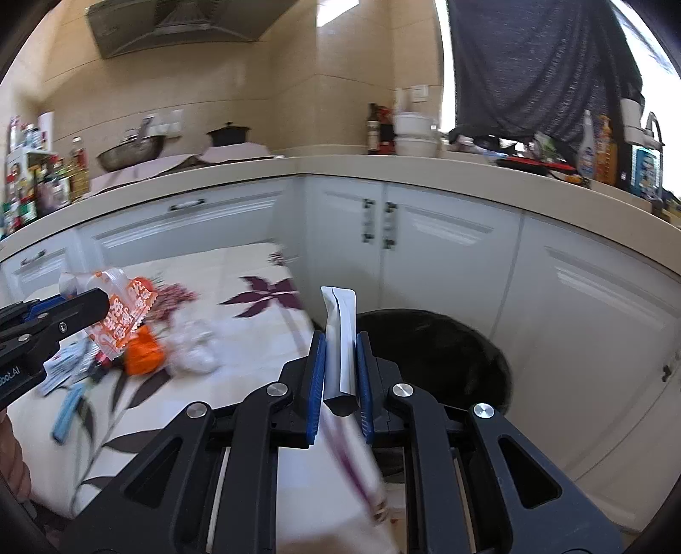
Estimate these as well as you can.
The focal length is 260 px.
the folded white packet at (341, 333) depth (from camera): 11.8 centimeters
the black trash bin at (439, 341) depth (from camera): 41.2 centimeters
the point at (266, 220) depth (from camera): 87.2 centimeters
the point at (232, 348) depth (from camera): 24.6 centimeters
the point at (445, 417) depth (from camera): 6.5 centimeters
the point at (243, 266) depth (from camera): 43.6 centimeters
